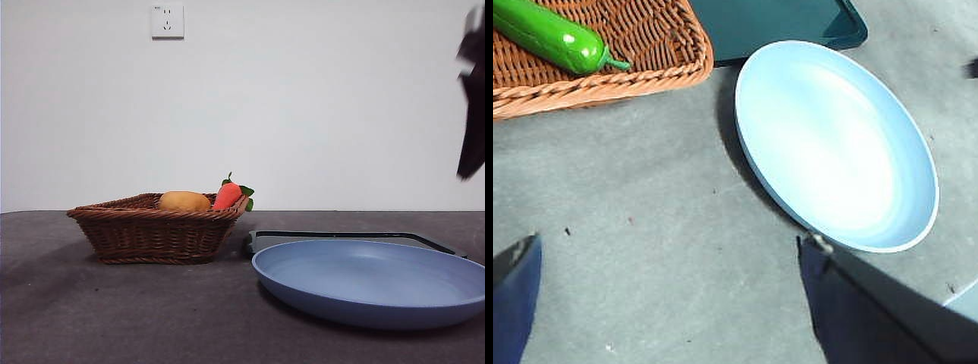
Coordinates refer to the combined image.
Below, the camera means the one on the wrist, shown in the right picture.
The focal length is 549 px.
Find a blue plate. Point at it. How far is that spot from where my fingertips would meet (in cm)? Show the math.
Where the fingertips would meet: pixel (672, 250), depth ~ 13.3 cm
Blue plate: pixel (881, 212), depth ~ 46.1 cm
Forward = object depth - fingertip depth = 46.1 - 13.3 = 32.8 cm
Right of the fingertips ~ 17.4 cm
Down from the fingertips ~ 3.5 cm
Straight-line distance = sqrt(forward**2 + right**2 + down**2) = sqrt(32.8**2 + 17.4**2 + 3.5**2) = 37.3 cm
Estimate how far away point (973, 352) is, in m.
0.08
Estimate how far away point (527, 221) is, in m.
0.33
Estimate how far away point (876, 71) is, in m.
0.57
